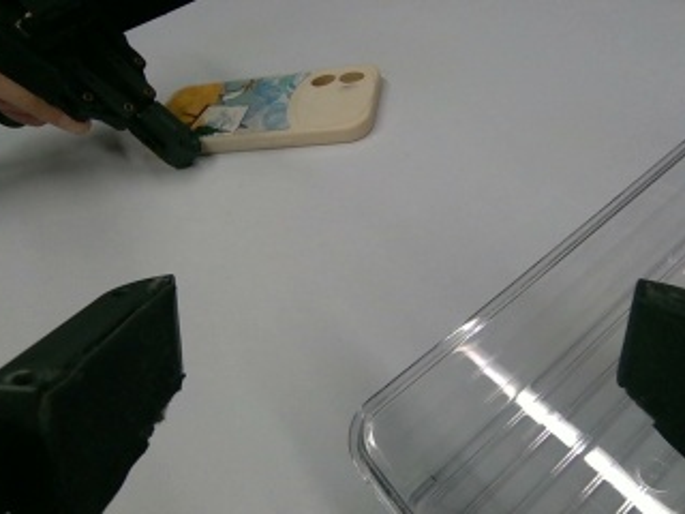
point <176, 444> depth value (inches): 8
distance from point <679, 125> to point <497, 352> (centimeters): 17
